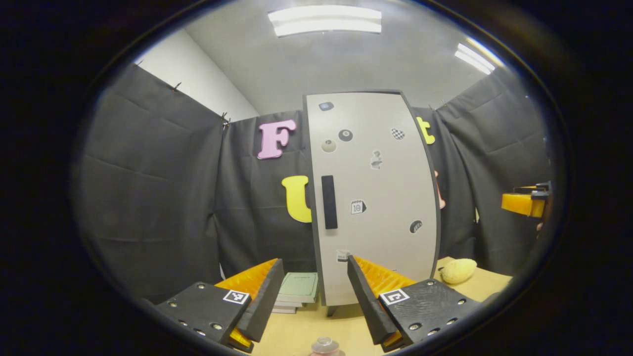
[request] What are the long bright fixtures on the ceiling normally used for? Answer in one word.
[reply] Lighting
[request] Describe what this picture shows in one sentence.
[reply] A fisheye view past two gripper fingers with orange parts shows a white door-like panel with stickers and a dark handle, standing in front of dark curtains with colourful letters on them.
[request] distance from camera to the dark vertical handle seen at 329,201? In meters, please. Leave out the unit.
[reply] 0.41
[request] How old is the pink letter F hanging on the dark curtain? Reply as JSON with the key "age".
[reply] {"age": "can't tell from the photo"}
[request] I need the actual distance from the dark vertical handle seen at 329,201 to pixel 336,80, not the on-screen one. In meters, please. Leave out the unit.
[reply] 2.41
